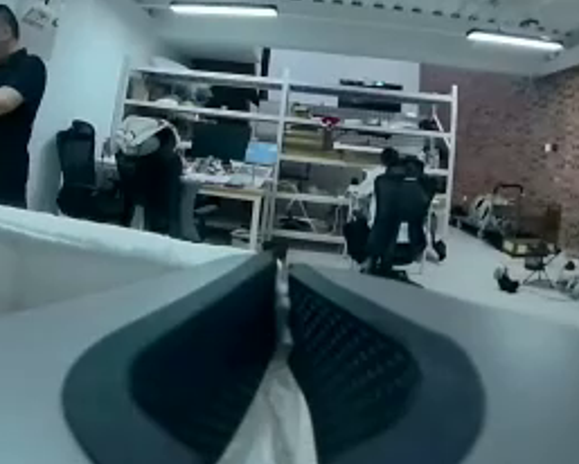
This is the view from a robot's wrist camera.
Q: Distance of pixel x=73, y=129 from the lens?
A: Approx. 2.48 m
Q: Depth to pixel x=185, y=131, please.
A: Approx. 3.83 m
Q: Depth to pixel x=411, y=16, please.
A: Approx. 3.21 m
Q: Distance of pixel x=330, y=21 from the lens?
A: Approx. 3.49 m
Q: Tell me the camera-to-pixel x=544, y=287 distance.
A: Approx. 2.93 m
